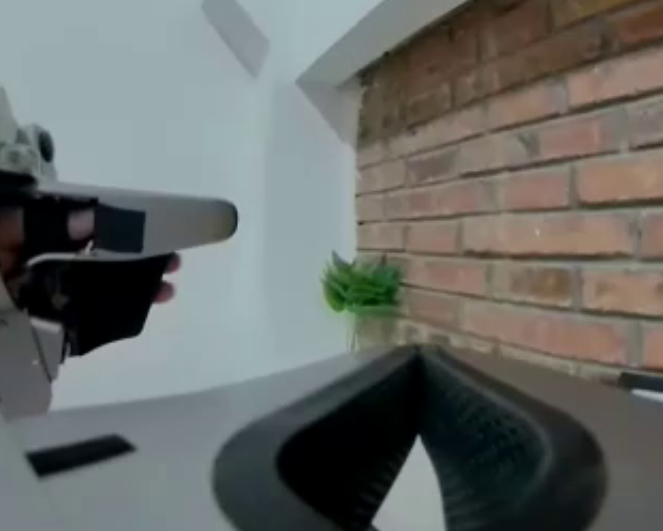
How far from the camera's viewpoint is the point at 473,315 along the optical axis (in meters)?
0.443

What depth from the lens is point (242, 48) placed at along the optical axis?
0.659 meters

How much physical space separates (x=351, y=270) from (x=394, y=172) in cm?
20.0

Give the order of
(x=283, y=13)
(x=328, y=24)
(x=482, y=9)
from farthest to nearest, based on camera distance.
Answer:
(x=283, y=13)
(x=328, y=24)
(x=482, y=9)

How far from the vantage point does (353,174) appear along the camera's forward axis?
70.3 centimetres

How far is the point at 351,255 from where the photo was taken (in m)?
0.721

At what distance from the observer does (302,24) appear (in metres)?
0.569

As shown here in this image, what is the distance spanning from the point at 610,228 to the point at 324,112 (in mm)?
596

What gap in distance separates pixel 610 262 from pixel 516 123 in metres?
0.213

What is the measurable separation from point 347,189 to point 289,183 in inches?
5.03

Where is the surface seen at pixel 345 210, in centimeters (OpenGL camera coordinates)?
(2.8, 11.7, -70.7)

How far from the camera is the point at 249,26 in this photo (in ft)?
1.962

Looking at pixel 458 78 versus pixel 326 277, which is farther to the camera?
pixel 326 277

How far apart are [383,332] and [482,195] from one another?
1.115 feet

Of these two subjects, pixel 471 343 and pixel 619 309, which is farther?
pixel 471 343

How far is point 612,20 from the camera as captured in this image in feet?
0.667

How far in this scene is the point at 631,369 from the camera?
25.3 centimetres

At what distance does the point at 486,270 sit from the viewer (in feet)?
1.364

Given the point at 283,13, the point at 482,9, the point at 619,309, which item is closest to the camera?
the point at 619,309

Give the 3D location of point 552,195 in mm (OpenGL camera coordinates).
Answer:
(257, 73, -316)

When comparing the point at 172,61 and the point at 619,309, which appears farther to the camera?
the point at 172,61

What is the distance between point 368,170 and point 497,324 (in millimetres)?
406

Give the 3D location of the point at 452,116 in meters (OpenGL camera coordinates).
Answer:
(0.184, 0.230, -0.445)
